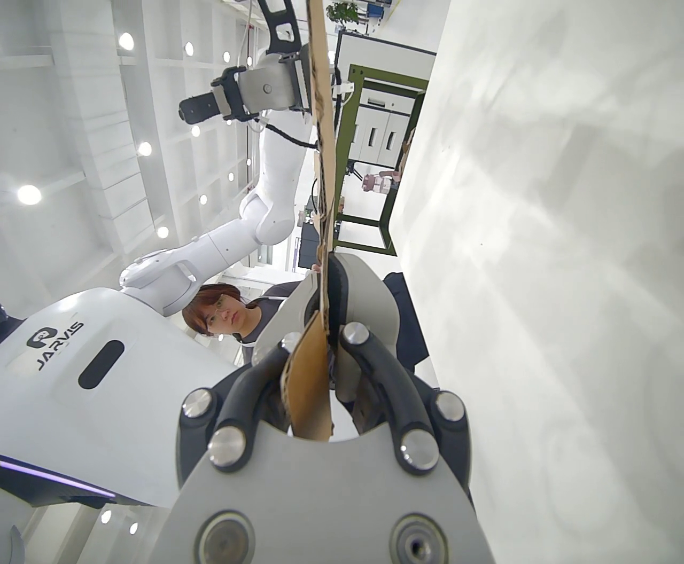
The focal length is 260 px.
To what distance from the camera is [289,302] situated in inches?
4.18

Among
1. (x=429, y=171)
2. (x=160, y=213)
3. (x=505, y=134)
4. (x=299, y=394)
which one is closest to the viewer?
(x=299, y=394)

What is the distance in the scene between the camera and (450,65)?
1.386ft

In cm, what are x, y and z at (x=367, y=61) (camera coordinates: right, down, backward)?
(16.2, -109.3, -130.1)

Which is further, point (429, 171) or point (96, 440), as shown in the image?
point (429, 171)

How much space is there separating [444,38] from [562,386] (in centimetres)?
59.6

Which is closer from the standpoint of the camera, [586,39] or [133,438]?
[586,39]

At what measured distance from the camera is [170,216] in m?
5.003

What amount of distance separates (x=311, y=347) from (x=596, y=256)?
19.9 cm

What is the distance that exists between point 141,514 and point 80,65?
20.467ft

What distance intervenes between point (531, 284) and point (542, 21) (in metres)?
0.256

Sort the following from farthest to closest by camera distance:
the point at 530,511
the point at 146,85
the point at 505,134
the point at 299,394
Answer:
the point at 146,85 > the point at 505,134 > the point at 530,511 > the point at 299,394

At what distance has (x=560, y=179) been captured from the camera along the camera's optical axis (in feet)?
0.635

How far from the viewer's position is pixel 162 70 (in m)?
4.071

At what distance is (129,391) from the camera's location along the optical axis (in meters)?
0.314

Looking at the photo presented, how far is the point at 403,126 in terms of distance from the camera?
5.006ft

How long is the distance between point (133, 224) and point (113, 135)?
1432 mm

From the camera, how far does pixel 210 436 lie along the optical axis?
6.2cm

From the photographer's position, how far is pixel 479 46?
1.088ft

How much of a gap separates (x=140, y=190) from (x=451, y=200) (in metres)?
5.586

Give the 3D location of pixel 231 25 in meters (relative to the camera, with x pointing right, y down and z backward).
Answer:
(-2.332, -5.326, -5.235)

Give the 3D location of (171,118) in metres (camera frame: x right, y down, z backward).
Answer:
(-3.065, -2.758, -4.513)

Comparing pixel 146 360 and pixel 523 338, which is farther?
pixel 146 360
